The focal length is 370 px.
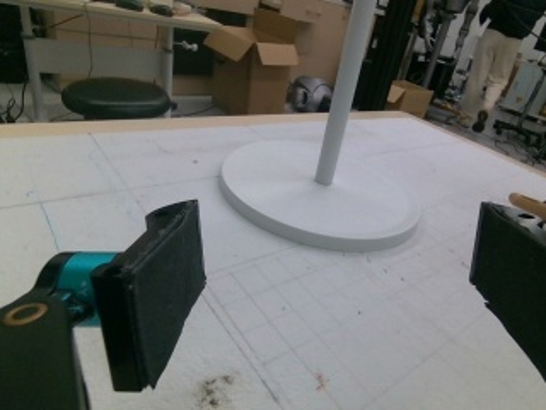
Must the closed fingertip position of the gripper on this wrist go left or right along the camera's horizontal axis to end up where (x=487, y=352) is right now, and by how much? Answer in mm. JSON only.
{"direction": "right", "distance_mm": 122}

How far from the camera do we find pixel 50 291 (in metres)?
0.076

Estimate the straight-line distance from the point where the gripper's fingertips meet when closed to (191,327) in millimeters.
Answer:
142

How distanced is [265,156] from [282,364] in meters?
0.258

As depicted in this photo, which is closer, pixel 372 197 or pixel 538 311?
pixel 538 311

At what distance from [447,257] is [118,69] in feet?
6.488

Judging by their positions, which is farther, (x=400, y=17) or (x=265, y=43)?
(x=265, y=43)

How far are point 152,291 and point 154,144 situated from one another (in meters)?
0.384

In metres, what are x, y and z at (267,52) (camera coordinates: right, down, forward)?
(-0.030, -0.886, 2.152)

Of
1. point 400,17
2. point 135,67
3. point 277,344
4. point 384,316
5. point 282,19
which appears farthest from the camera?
point 282,19

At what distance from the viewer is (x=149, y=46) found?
206.3 centimetres

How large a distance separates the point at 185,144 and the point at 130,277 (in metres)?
0.395

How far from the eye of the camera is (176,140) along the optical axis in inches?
17.74

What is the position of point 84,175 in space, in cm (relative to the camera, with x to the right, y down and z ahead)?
(-17.0, -2.7, 35.0)

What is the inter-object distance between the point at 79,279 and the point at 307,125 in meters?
0.535

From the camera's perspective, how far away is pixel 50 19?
6.173 feet

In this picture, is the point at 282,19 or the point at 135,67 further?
the point at 282,19

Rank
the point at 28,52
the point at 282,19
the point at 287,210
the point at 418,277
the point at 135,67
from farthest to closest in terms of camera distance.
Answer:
1. the point at 282,19
2. the point at 135,67
3. the point at 28,52
4. the point at 287,210
5. the point at 418,277

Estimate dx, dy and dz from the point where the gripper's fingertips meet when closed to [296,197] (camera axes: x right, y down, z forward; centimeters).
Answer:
(0.4, -1.5, 23.8)

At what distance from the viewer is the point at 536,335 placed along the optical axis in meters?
0.074

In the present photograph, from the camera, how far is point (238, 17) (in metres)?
2.727

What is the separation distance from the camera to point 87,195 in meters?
0.324

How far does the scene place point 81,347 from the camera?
201 millimetres

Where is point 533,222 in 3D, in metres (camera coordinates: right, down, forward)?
(0.062, 0.004, 0.083)

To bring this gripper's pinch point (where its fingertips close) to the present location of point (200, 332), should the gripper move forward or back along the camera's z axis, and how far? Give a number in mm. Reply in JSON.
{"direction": "forward", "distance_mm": 106}

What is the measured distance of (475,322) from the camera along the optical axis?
0.837 ft

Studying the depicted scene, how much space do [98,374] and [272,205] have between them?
0.607 feet
